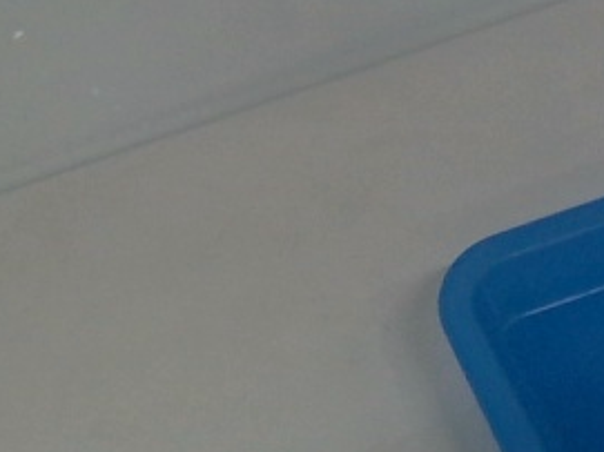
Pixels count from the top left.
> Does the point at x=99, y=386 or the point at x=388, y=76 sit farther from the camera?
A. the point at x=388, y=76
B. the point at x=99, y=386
A. the point at x=388, y=76
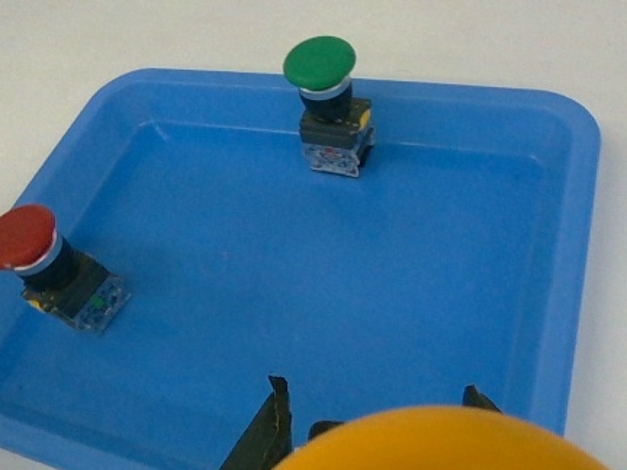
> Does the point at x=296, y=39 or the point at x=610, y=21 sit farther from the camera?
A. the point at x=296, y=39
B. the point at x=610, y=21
A. the point at x=296, y=39
